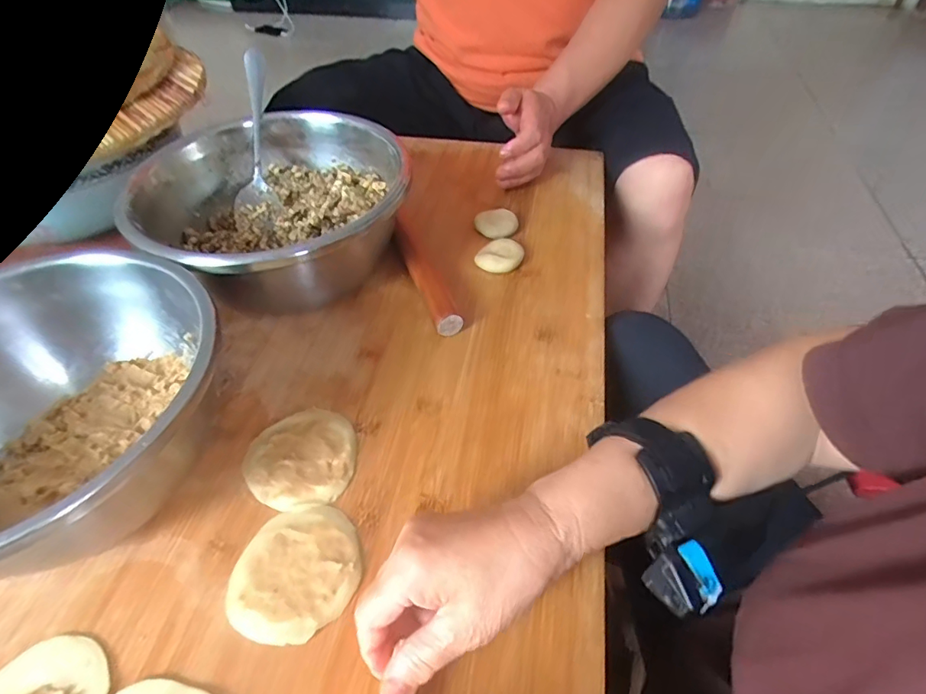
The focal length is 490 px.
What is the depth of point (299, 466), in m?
0.360
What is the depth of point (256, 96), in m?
0.512
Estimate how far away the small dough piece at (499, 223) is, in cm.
54.3
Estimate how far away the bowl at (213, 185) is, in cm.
48.9
